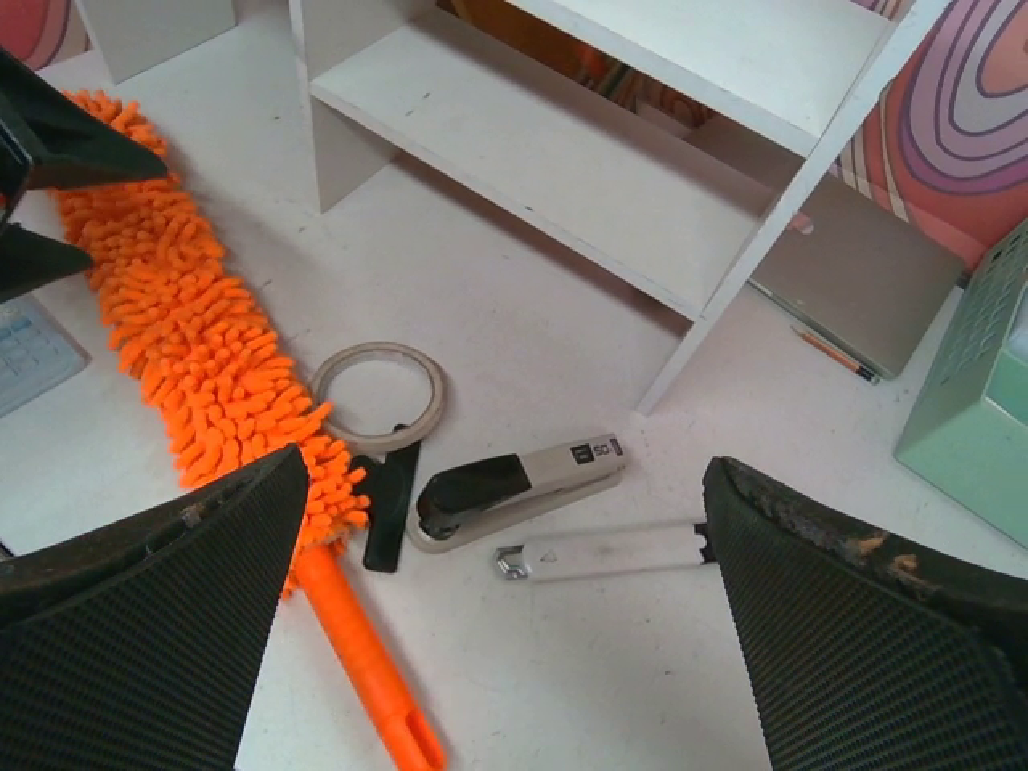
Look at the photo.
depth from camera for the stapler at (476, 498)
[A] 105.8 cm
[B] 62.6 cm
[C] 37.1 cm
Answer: C
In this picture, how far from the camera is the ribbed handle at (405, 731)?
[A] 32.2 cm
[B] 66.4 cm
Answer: A
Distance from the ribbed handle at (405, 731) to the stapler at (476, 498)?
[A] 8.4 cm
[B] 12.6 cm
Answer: B
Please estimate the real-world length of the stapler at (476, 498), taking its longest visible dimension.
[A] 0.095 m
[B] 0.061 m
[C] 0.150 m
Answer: C
